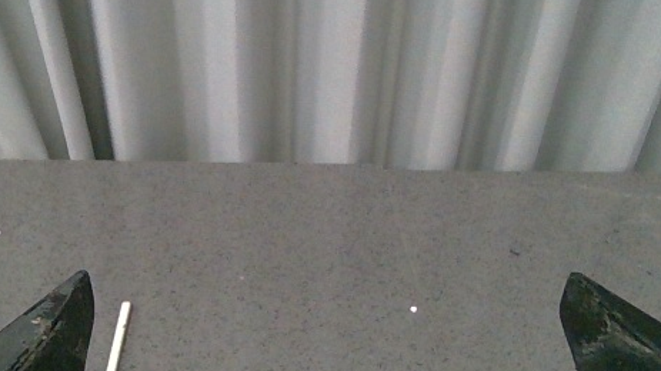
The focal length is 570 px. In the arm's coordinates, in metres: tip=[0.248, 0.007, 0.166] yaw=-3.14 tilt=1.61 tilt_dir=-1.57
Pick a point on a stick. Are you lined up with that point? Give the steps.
Stick: pixel (127, 306)
Spot straight below the gripper: below the picture
Error right in the picture ≈ -0.135 m
Error up in the picture ≈ 0.291 m
Picture right, in the arm's axes = (cos(yaw), sin(yaw)) = (cos(-3.14), sin(-3.14)) = (-1.000, -0.002)
Picture up, in the arm's axes = (-sin(yaw), cos(yaw)) = (0.002, -1.000)
Move = error right * picture right + error up * picture up = -0.135 * (-1.000, -0.002) + 0.291 * (0.002, -1.000) = (0.136, -0.291) m
Goal = tip + move = (0.248, 0.007) + (0.136, -0.291) = (0.384, -0.284) m
Length of the move = sqrt(0.136^2 + (-0.291)^2) = 0.321 m
Lined up (within 0.02 m)? 0.321 >= 0.02, so no
